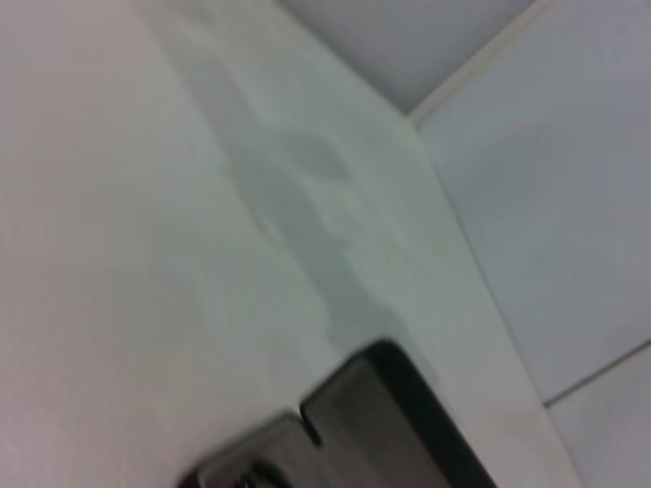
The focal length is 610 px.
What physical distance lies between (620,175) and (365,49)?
29.7cm

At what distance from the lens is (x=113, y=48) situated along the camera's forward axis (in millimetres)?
369

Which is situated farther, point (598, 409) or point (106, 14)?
point (598, 409)

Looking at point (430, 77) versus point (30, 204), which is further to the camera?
point (430, 77)

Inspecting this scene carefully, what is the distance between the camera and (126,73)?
1.197 ft

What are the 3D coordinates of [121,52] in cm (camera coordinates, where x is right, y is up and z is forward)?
(-12.6, 11.6, 37.2)

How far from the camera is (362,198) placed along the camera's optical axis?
52.0 centimetres

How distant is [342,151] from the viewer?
548mm

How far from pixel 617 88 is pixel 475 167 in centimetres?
15.2

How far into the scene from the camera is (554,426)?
528 mm

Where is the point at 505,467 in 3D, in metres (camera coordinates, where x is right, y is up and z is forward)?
(0.117, -0.150, 0.421)

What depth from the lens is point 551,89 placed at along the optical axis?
1.946 feet

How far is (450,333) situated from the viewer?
489mm

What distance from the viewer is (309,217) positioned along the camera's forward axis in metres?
0.43

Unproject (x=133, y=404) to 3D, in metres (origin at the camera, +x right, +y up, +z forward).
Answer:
(-0.076, -0.061, 0.239)

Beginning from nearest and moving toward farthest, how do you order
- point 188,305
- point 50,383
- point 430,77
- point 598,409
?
point 50,383, point 188,305, point 598,409, point 430,77

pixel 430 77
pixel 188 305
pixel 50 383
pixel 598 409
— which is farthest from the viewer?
pixel 430 77

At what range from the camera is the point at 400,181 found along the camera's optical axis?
2.011 feet

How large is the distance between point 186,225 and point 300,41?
1.216 feet

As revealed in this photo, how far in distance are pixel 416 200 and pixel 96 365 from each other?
428 millimetres

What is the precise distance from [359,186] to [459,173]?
17.1 cm

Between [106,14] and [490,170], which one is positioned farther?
[490,170]

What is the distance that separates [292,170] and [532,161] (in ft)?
0.87
